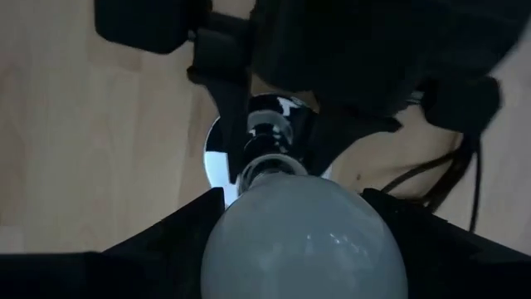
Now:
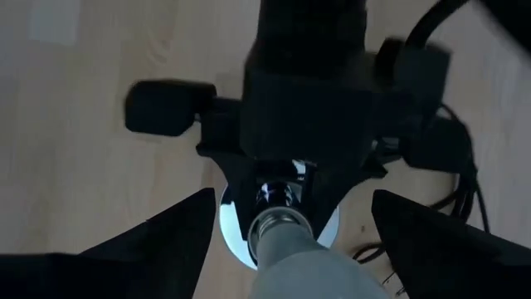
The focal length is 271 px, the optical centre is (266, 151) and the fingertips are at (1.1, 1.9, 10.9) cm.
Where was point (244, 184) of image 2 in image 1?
[236, 123]
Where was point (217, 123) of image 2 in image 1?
[214, 45]
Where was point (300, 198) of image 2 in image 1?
[292, 146]
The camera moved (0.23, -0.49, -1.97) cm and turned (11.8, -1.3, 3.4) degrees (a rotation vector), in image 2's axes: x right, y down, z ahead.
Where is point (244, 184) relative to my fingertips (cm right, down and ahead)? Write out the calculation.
Match in image 1: (236, 123)
Lens distortion: small
Without the rotation = (236, 123) rotated by (-11.8, 1.3, -3.4) degrees = (242, 181)
Disparity in y = 181 − 184 = -3 px, too small to triangulate
Estimated depth ≈ 17.2 cm
Right of the camera = (x − centre x) × depth ÷ focal length = (244 − 266) × 17.2 ÷ 271 = -1.4 cm
Down from the camera = (y − centre y) × depth ÷ focal length = (184 − 151) × 17.2 ÷ 271 = 2.1 cm
Offset = (right, down, depth) − fingertips = (-1.4, 2.1, 17.2) − (1.1, 1.9, 10.9) = (-2.5, 0.2, 6.3) cm
Between the fingers? no
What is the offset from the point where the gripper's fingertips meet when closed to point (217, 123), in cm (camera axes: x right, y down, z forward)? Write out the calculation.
Match in image 1: (214, 45)
Lens distortion: small
Without the rotation = (214, 45) rotated by (-11.8, 1.3, -3.4) degrees = (219, 108)
Disparity in y = 108 − 123 = -15 px
Pixels from centre = 108 − 151 = -43 px
Depth = (focal length × move down − pixels from centre × move ahead) ÷ disparity = (271 × (-0.49) − (-43) × (-1.97)) ÷ (-15) = (-132.79 − 84.71) ÷ (-15) = -217.5 ÷ (-15) = 14.5 cm
Right of the camera = (x − centre x) × depth ÷ focal length = (217 − 266) × 14.5 ÷ 271 = -2.6 cm
Down from the camera = (y − centre y) × depth ÷ focal length = (123 − 151) × 14.5 ÷ 271 = -1.5 cm
Offset = (right, down, depth) − fingertips = (-2.6, -1.5, 14.5) − (1.1, 1.9, 10.9) = (-3.7, -3.4, 3.6) cm
Between the fingers? no
